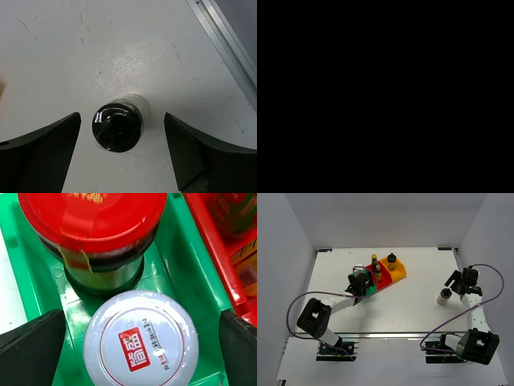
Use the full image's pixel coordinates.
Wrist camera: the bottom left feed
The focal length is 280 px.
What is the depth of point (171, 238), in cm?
21.1
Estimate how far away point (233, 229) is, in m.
0.240
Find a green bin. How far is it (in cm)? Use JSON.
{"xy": [9, 232], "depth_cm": 17.0}
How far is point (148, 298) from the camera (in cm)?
15.4
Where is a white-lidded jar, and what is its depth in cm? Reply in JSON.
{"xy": [141, 347], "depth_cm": 14.6}
